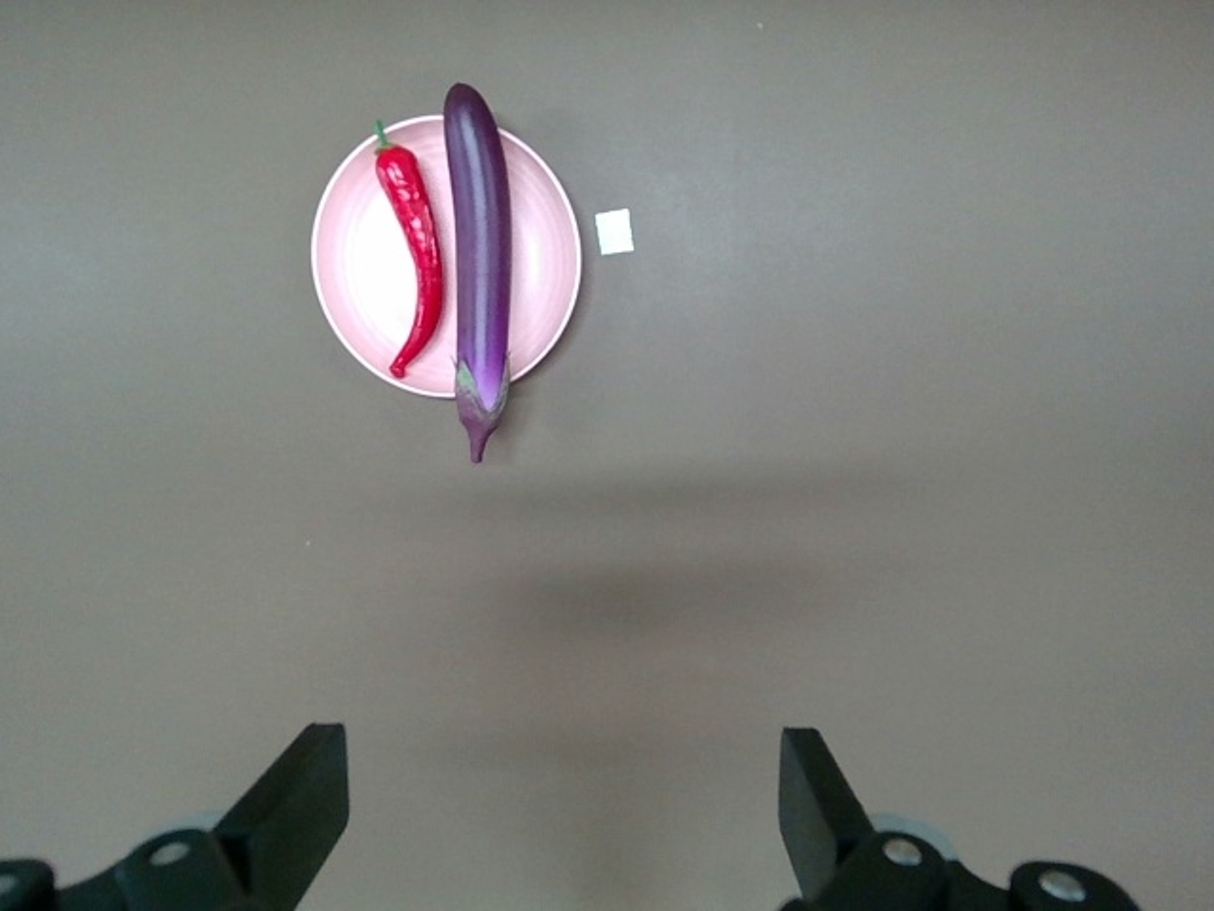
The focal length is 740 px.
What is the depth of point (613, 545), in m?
0.58
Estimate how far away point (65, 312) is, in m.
0.58
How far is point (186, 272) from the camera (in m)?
0.57
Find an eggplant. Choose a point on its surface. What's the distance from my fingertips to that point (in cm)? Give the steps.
Where the fingertips would meet: at (566, 741), depth ≈ 16.4 cm
Eggplant: at (478, 245), depth ≈ 49.0 cm
Forward = object depth - fingertip depth = 49.0 - 16.4 = 32.6 cm
Right of the fingertips ≈ -7.9 cm
Down from the fingertips ≈ -20.8 cm
Distance = sqrt(forward^2 + right^2 + down^2) = sqrt(32.6^2 + (-7.9)^2 + (-20.8)^2) = 39.5 cm
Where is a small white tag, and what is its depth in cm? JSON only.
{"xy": [615, 230], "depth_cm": 54.3}
